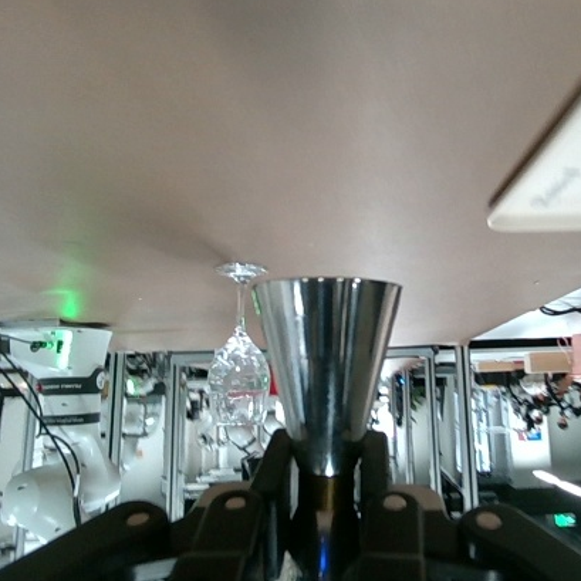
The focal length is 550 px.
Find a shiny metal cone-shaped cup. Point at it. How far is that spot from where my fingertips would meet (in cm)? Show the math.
Where the fingertips would meet: at (327, 482), depth ~ 16.4 cm
Shiny metal cone-shaped cup: at (327, 326), depth ~ 13.5 cm
Ahead = object depth - fingertip depth = 13.5 - 16.4 = -2.9 cm
Right of the fingertips ~ 0.2 cm
Down from the fingertips ~ -5.0 cm
Straight-line distance = sqrt(ahead**2 + right**2 + down**2) = sqrt((-2.9)**2 + 0.2**2 + (-5.0)**2) = 5.8 cm
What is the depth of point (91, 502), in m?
1.106
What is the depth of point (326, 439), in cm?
13.9
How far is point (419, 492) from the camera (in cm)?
12.8
